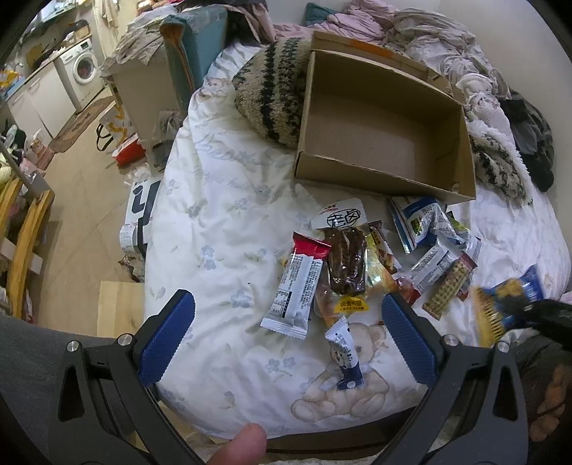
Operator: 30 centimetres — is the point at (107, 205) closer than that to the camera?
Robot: no
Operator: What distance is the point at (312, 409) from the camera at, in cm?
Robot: about 17.7 centimetres
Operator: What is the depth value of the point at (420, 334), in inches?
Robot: about 2.7 inches
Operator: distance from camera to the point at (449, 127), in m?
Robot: about 0.295 metres
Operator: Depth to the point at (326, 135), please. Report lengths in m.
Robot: about 0.335 metres
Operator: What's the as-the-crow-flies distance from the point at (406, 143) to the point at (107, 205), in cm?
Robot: about 117.7 centimetres
